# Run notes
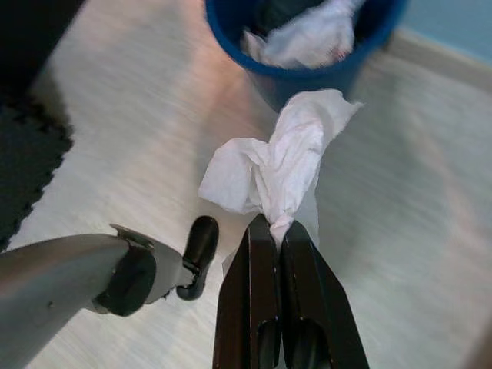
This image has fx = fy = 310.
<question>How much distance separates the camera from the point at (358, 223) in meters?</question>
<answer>0.609 m</answer>
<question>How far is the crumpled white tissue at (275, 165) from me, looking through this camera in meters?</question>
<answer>0.103 m</answer>
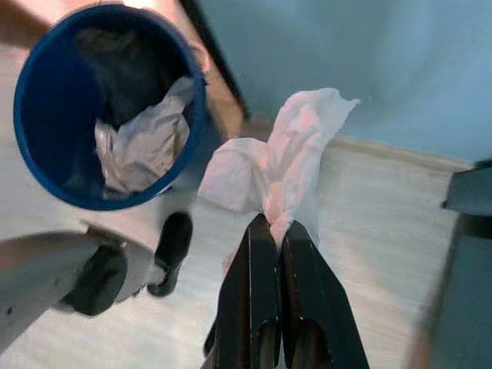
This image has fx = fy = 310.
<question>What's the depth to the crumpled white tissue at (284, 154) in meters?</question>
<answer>0.104 m</answer>
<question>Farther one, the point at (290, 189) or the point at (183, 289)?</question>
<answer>the point at (183, 289)</answer>
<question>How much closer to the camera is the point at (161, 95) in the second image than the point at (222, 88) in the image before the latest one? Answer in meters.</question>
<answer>0.215 m</answer>
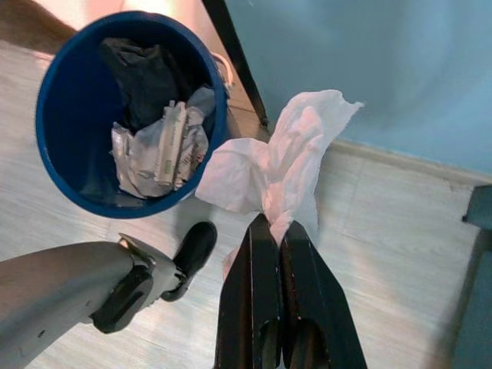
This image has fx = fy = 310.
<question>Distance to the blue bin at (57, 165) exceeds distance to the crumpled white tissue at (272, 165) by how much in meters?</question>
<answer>0.351 m</answer>
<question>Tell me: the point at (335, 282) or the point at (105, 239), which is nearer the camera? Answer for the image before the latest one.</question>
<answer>the point at (335, 282)</answer>
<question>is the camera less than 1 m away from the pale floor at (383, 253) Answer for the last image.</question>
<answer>yes</answer>
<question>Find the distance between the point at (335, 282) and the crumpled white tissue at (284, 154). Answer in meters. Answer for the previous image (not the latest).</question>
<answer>0.046 m</answer>
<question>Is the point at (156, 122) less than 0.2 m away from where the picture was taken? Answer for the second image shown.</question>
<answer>no</answer>
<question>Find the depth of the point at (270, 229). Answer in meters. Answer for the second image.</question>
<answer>0.088 m</answer>
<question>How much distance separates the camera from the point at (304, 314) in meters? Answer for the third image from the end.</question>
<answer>0.064 m</answer>
